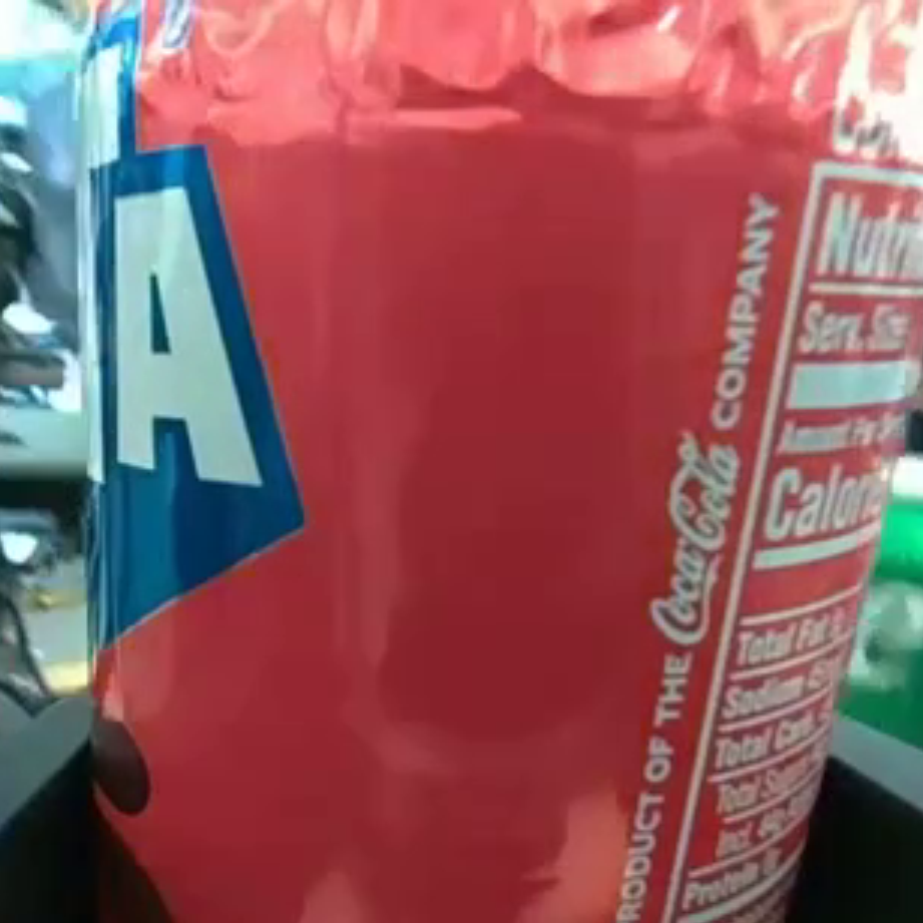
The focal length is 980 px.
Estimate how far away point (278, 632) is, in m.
0.07
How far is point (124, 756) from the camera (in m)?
0.08
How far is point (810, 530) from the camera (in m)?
0.07
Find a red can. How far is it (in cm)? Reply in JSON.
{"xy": [515, 245], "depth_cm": 5.6}
